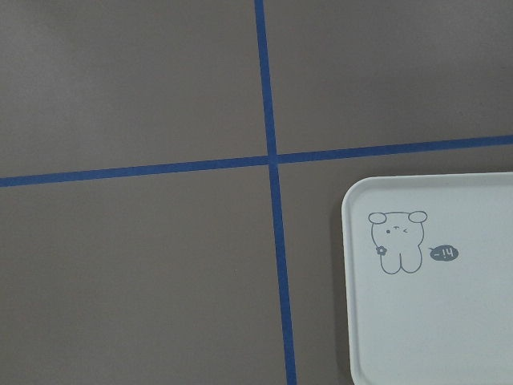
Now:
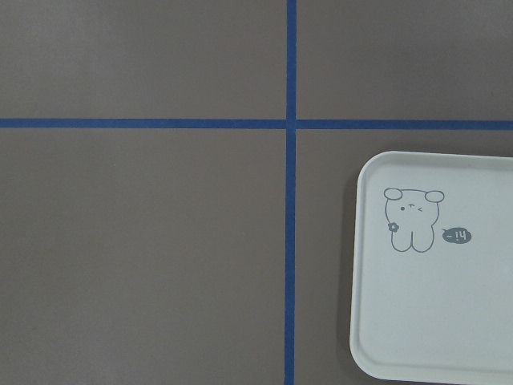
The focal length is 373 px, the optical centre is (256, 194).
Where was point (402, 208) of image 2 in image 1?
[388, 231]
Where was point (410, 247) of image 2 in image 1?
[400, 269]
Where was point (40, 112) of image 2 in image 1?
[31, 169]
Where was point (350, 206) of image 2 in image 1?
[337, 234]
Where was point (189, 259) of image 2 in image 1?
[185, 300]
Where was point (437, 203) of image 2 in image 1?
[421, 223]
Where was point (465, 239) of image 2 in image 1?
[452, 256]
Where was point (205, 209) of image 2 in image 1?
[197, 249]
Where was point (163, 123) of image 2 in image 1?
[150, 170]
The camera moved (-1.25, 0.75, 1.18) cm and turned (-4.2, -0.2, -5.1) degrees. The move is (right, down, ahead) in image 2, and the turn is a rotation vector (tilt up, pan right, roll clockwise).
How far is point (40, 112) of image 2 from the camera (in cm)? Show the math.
Same point in image 1: (31, 169)
Lens distortion: small
With the camera's turn undone = (31, 169) rotated by (4.2, 0.2, 5.1) degrees = (35, 121)
Parallax in y = 121 − 112 = 9 px, too small to triangulate
Depth by eye ≈ 39.1 cm
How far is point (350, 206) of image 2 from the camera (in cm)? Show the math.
Same point in image 1: (337, 234)
Lens distortion: small
With the camera's turn undone = (337, 234) rotated by (4.2, 0.2, 5.1) degrees = (335, 214)
Parallax in x = 335 − 350 = -15 px
Pixels from centre = 335 − 256 = 79 px
Depth = (focal length × move right − pixels from centre × move ahead) / parallax = (373 × (-1.25) − 79 × 1.18) / (-15) = (-466.25 − 93.22) / (-15) = -559.47 / (-15) = 37.3 cm
